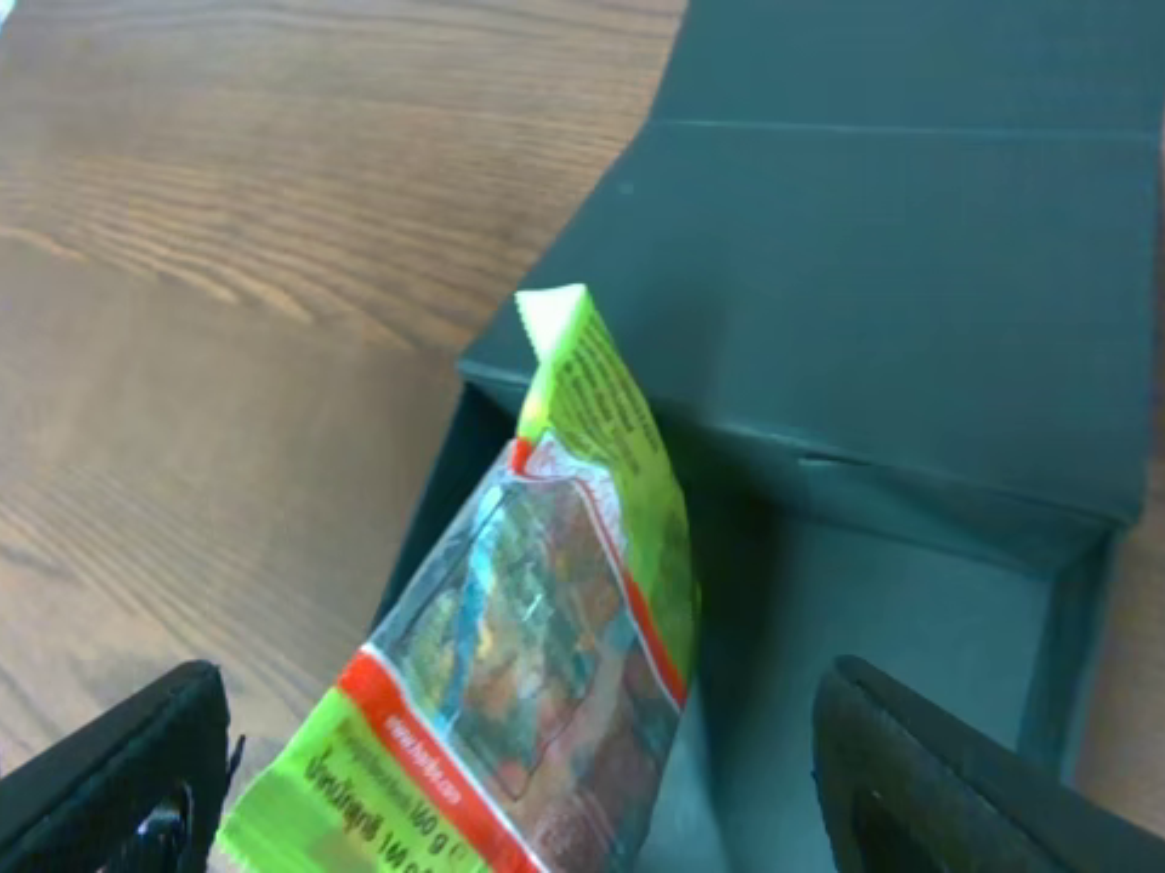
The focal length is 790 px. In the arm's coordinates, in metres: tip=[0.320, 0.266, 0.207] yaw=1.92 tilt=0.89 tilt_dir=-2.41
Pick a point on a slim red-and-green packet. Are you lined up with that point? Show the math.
Slim red-and-green packet: pixel (472, 760)
Spot straight below the gripper: (764, 737)
Gap right in the picture ≈ -0.038 m
Gap up in the picture ≈ -0.005 m
Picture right, in the arm's axes = (cos(yaw), sin(yaw)) = (cos(1.92), sin(1.92)) = (-0.342, 0.940)
Picture up, in the arm's axes = (-sin(yaw), cos(yaw)) = (-0.940, -0.342)
Move = gap right * picture right + gap up * picture up = -0.038 * (-0.342, 0.940) + (-0.005) * (-0.940, -0.342) = (0.018, -0.034) m
New position = tip + move = (0.320, 0.266) + (0.018, -0.034) = (0.338, 0.232) m
Distance to move = sqrt(0.018^2 + (-0.034)^2) = 0.038 m
Lined up (within 0.02 m)? 0.038 >= 0.02, so no
